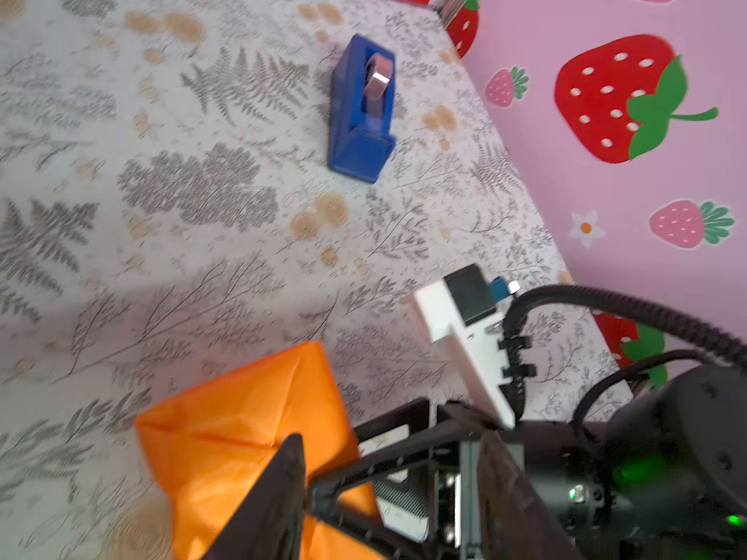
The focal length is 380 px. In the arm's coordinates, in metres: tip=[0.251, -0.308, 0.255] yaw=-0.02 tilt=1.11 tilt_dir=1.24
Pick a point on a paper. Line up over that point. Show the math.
Paper: pixel (229, 426)
Where the gripper would land: (216, 469)
Error right in the image ≈ -0.020 m (measured in the arm's xy plane; from this camera angle, the point appears right of the landing spot)
Error up in the image ≈ 0.013 m
Image right, in the arm's axes = (cos(yaw), sin(yaw)) = (cos(-0.02), sin(-0.02)) = (1.000, -0.020)
Image up, in the arm's axes = (-sin(yaw), cos(yaw)) = (0.020, 1.000)
Move = error right * image right + error up * image up = -0.020 * (1.000, -0.020) + 0.013 * (0.020, 1.000) = (-0.020, 0.013) m
New position = tip + move = (0.251, -0.308) + (-0.020, 0.013) = (0.231, -0.295) m
Length of the move = sqrt((-0.020)^2 + 0.013^2) = 0.024 m
Lined up before moving (within 0.02 m)? 0.024 >= 0.02, so no
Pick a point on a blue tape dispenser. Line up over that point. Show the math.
Blue tape dispenser: pixel (362, 112)
Where the gripper would land: (216, 469)
Error right in the image ≈ 0.067 m
Error up in the image ≈ 0.311 m
Image right, in the arm's axes = (cos(yaw), sin(yaw)) = (cos(-0.02), sin(-0.02)) = (1.000, -0.020)
Image up, in the arm's axes = (-sin(yaw), cos(yaw)) = (0.020, 1.000)
Move = error right * image right + error up * image up = 0.067 * (1.000, -0.020) + 0.311 * (0.020, 1.000) = (0.073, 0.310) m
New position = tip + move = (0.251, -0.308) + (0.073, 0.310) = (0.324, 0.002) m
Length of the move = sqrt(0.073^2 + 0.310^2) = 0.318 m
Lined up before moving (within 0.02 m)? 0.318 >= 0.02, so no
